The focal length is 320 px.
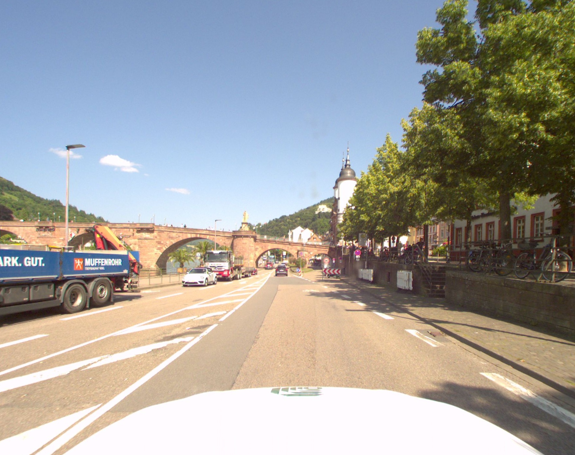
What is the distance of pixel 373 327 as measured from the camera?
7.18 meters

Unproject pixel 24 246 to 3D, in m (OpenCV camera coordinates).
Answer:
(-8.38, 0.63, 10.19)

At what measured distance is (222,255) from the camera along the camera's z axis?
32.8 meters

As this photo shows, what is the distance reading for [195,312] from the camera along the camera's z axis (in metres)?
9.84

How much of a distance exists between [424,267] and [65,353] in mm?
14472

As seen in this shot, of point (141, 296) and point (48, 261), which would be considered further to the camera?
point (141, 296)

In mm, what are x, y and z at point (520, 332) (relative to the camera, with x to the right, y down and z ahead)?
(4584, 2041, 5925)

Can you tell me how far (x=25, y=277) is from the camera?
902cm

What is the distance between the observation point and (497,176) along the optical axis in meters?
8.94

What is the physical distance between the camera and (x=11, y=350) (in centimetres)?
569

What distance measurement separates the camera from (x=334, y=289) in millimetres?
18874

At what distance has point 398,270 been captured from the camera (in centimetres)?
1697

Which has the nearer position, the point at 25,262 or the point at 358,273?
the point at 25,262

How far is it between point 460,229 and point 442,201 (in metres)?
24.6

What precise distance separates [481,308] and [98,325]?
10758mm

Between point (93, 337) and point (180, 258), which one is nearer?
point (93, 337)

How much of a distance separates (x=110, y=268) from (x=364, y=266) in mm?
23158

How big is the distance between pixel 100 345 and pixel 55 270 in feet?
18.7

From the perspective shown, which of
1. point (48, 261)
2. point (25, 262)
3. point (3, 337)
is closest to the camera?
point (3, 337)

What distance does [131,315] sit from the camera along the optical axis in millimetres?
9510

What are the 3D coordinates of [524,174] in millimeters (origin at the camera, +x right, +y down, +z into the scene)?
(6512, -1407, 8818)

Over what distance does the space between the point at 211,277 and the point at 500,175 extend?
21255 mm

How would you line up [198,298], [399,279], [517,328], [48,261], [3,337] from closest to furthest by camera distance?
[517,328]
[3,337]
[48,261]
[198,298]
[399,279]
